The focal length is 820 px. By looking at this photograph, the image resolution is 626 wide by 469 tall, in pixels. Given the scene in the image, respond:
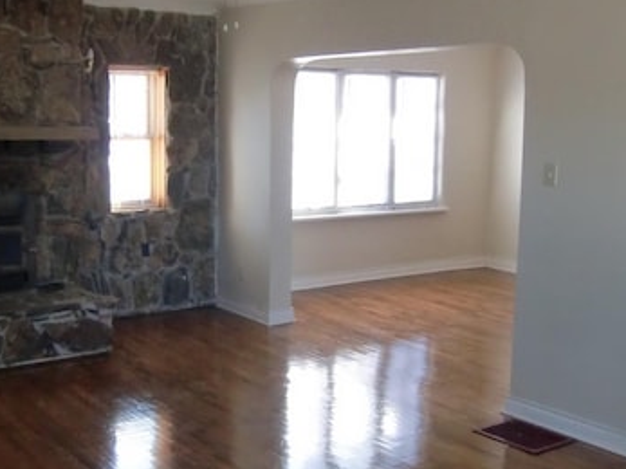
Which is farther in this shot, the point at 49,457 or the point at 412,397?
the point at 412,397

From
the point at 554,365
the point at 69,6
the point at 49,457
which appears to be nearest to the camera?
the point at 49,457

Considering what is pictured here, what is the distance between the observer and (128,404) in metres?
4.57

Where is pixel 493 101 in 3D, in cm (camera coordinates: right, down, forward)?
(190, -141, 925)

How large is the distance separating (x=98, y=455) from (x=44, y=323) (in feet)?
5.37

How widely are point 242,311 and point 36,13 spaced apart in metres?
2.82

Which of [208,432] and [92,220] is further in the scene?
[92,220]

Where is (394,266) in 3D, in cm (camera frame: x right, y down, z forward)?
(82, 33, 867)

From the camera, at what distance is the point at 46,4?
5528 millimetres

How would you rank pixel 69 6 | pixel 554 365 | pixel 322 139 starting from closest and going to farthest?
pixel 554 365 → pixel 69 6 → pixel 322 139

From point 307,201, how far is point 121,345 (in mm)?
2829

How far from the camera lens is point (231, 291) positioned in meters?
6.93

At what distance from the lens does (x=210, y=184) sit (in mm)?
6934

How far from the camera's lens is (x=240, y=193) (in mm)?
6736

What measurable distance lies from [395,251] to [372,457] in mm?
4773

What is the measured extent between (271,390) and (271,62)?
103 inches

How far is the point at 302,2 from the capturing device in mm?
5973

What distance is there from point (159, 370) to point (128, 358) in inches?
14.6

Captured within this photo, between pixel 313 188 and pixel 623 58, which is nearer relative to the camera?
pixel 623 58

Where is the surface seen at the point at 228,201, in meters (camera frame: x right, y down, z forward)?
(-0.71, -0.28, 6.88)

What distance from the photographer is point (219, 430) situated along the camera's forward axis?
4248 mm

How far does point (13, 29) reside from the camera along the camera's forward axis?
17.7ft

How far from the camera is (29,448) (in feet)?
12.7
